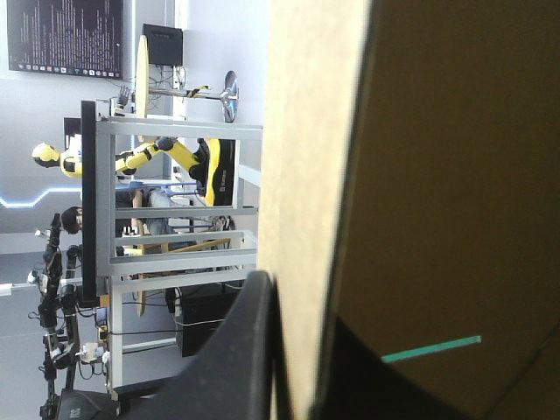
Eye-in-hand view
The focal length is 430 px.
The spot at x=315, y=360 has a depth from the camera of 2.9 in.
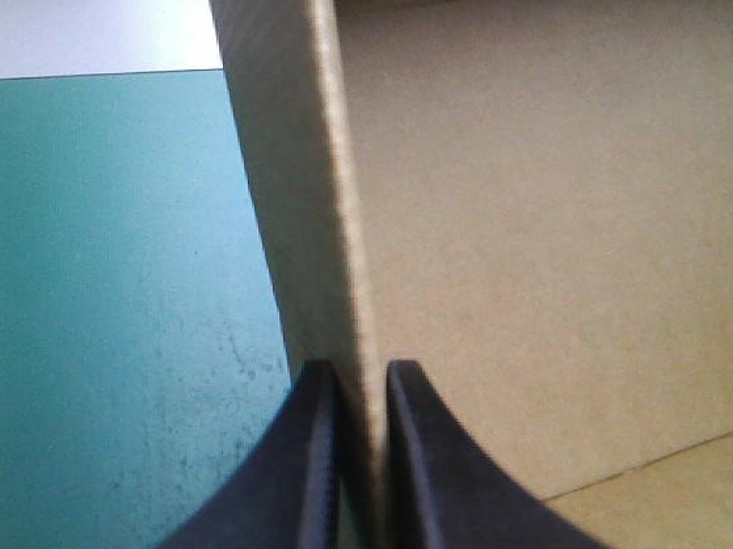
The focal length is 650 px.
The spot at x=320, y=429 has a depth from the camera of 3.6 in.
